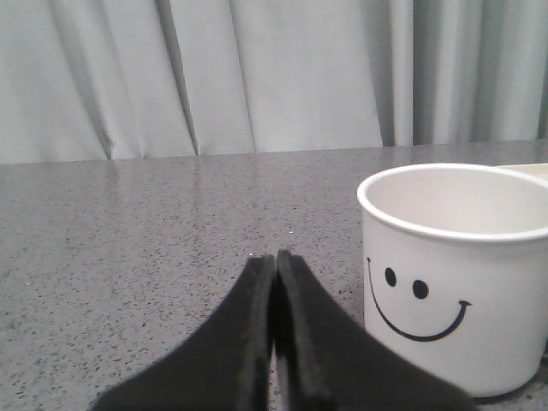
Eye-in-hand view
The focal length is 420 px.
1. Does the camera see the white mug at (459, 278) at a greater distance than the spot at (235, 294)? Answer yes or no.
Yes.
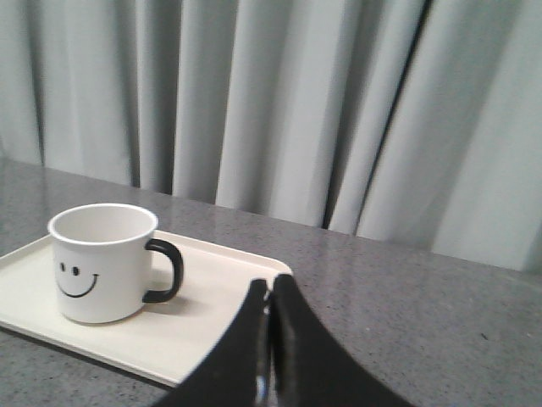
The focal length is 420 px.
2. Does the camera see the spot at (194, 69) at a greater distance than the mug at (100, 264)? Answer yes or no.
Yes.
